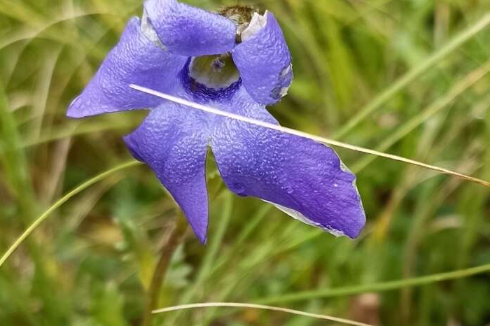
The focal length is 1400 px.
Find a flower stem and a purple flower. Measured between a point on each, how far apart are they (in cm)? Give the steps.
Flower stem: pixel (162, 273), depth ≈ 18.1 cm
Purple flower: pixel (231, 85), depth ≈ 16.4 cm
Difference in the image plane ≈ 2.5 cm
Depth difference = 18.1 − 16.4 = 1.7 cm
Total distance = √(difference in the image plane² + depth difference²) = √(2.5² + 1.7²) = 3.0 cm
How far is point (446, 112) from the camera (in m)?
0.24
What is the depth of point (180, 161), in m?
0.16
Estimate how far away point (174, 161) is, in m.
0.16
